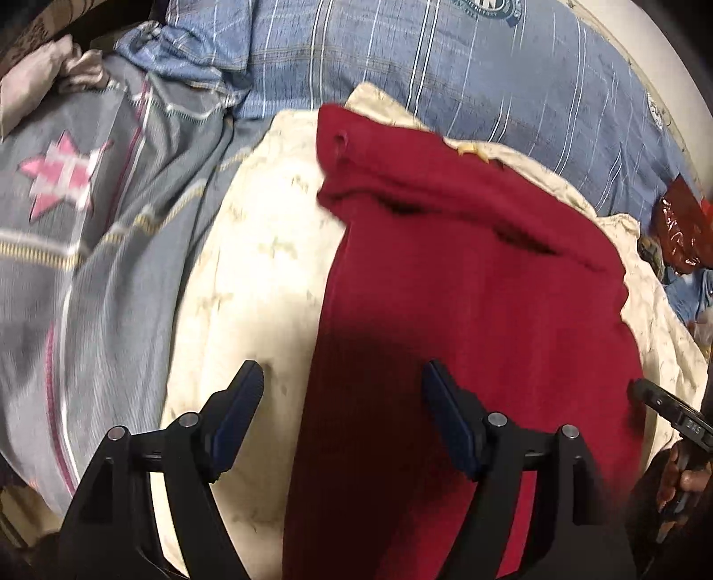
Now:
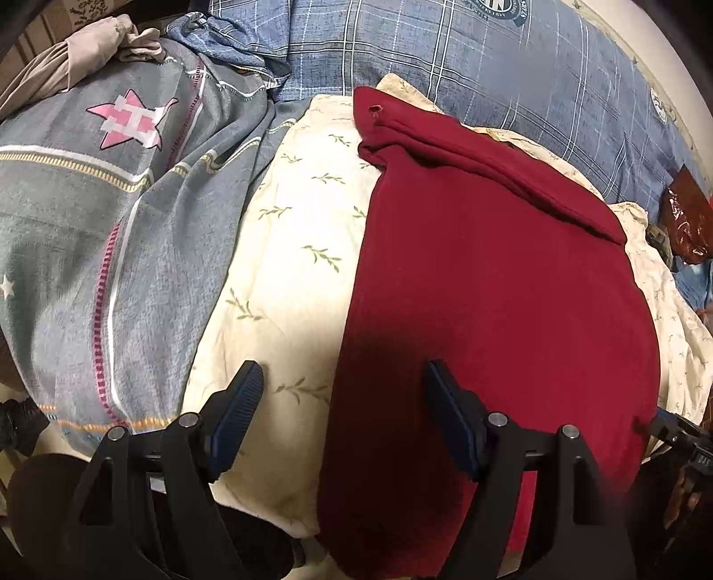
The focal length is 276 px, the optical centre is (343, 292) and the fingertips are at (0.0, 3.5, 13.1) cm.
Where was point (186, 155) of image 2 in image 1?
[126, 208]
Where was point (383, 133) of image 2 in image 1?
[348, 176]
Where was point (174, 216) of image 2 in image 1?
[107, 300]
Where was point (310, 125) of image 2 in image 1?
[266, 156]
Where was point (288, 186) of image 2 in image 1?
[231, 259]
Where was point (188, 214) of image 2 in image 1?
[123, 295]
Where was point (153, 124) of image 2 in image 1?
[87, 175]
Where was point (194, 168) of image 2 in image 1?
[129, 233]
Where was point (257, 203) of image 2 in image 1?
[195, 285]
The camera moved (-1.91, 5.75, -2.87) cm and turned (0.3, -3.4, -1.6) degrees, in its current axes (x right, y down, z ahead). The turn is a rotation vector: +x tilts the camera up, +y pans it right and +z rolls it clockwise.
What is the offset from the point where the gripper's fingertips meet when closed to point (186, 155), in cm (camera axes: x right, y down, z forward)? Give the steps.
In image 1: (126, 208)
Lens distortion: too large to triangulate
Depth ≈ 21.8 cm
Right of the camera ≈ -15.6 cm
Down from the camera ≈ -13.7 cm
From the fingertips = (right, down, depth) − fingertips = (-15.6, -13.7, 21.8) − (0.0, 3.5, 13.1) = (-15.6, -17.2, 8.7) cm
Between the fingers? no
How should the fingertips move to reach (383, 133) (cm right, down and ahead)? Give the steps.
In image 1: (348, 176)
Lens distortion: too large to triangulate
Depth ≈ 20.5 cm
Right of the camera ≈ 3.5 cm
Down from the camera ≈ -13.5 cm
From the fingertips = (right, down, depth) − fingertips = (3.5, -13.5, 20.5) − (0.0, 3.5, 13.1) = (3.5, -17.0, 7.4) cm
Between the fingers? no
